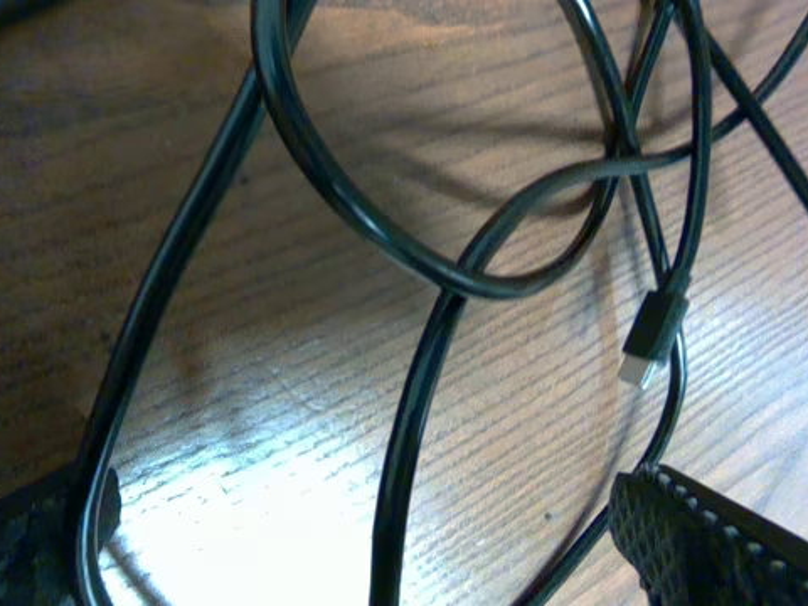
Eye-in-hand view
> Longest side of the small plug seen at x=652, y=337 — how long in metres? No need to be exact. Leave out the unit.
0.03
> How far away does the small plug seen at x=652, y=337 sit from the point where this was shot in metres? No need to be exact. Leave out the unit.
0.15
